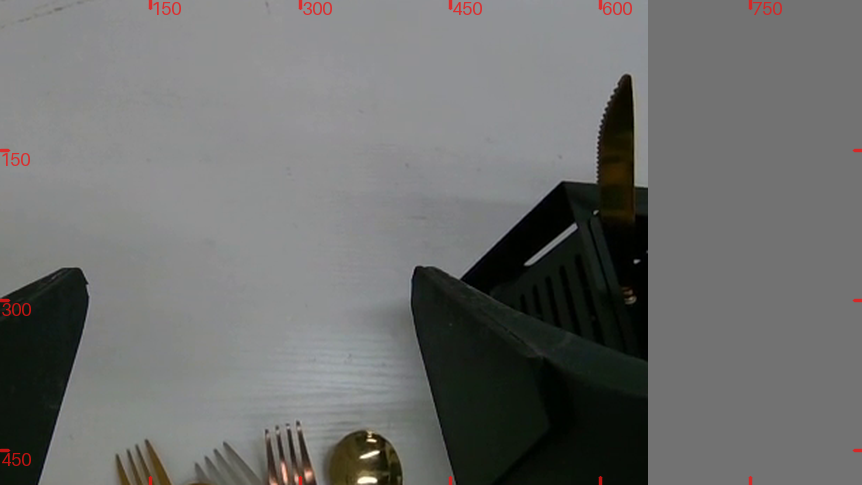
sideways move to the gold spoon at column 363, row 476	Right by 2.2 inches.
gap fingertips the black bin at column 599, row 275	6.4 inches.
